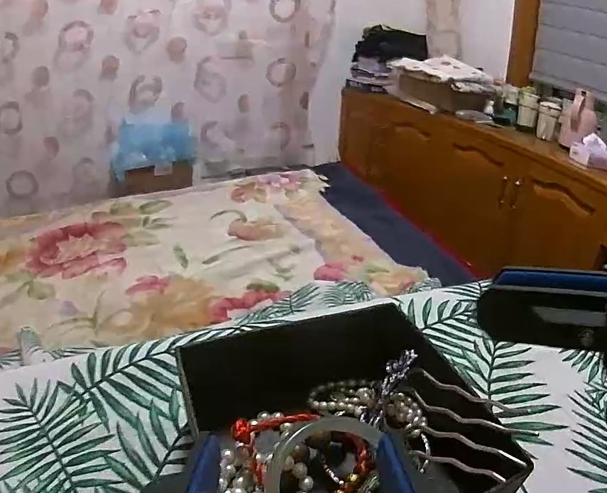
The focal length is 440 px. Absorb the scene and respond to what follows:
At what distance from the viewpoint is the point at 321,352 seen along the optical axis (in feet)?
0.78

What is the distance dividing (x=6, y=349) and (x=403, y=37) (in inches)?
81.96

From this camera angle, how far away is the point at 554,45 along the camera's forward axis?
5.089 feet

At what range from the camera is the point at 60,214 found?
1.17 m

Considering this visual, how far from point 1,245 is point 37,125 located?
2.944 ft

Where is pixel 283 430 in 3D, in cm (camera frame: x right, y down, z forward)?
(-1.0, 9.0, 20.2)

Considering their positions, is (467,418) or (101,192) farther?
(101,192)

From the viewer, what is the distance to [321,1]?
1943 millimetres

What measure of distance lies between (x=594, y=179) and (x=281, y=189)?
0.97 metres

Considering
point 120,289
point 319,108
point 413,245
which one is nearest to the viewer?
point 120,289

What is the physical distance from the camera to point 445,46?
6.305 ft

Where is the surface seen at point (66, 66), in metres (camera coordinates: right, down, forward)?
(-1.004, -0.837, 1.592)

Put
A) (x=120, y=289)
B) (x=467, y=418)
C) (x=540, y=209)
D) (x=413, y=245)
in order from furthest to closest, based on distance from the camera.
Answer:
(x=540, y=209)
(x=413, y=245)
(x=120, y=289)
(x=467, y=418)

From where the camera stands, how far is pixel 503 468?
16.2 centimetres

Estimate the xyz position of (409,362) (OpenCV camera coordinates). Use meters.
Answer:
(0.055, 0.059, 0.215)

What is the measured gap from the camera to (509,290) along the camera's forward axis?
12.7 centimetres

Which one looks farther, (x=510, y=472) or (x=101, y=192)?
(x=101, y=192)

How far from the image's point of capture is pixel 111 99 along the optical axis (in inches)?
69.53

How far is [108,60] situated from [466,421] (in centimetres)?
199.3

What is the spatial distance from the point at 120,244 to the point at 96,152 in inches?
40.45

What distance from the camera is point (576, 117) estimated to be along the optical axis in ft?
4.35

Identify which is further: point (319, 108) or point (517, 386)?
point (319, 108)

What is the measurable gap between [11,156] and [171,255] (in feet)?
4.09
